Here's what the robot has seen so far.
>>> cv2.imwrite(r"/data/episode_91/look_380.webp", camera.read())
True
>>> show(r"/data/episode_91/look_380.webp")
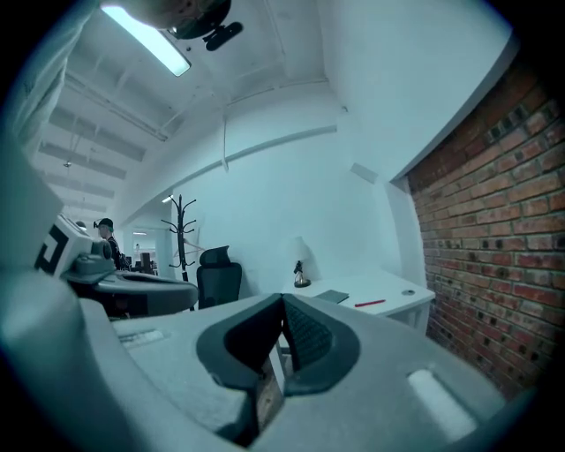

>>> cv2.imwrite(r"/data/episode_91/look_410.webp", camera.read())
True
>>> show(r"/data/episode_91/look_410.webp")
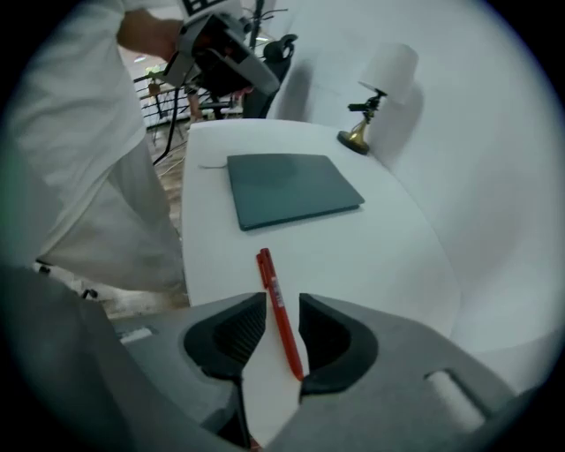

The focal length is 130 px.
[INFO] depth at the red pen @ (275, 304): 0.12 m
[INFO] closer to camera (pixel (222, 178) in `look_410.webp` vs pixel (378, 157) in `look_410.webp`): pixel (222, 178) in `look_410.webp`
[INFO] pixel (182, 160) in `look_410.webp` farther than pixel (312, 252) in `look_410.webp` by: 1.25 m
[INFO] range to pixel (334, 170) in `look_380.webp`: 1.16 m
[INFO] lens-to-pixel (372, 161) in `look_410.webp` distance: 0.40 m
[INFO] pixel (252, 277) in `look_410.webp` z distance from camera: 0.14 m
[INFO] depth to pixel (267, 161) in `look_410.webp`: 0.23 m
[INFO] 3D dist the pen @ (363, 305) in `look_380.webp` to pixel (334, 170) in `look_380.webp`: 1.11 m
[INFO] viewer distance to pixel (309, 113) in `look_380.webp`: 1.25 m
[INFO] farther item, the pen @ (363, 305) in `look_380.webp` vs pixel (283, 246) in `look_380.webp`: pixel (283, 246) in `look_380.webp`
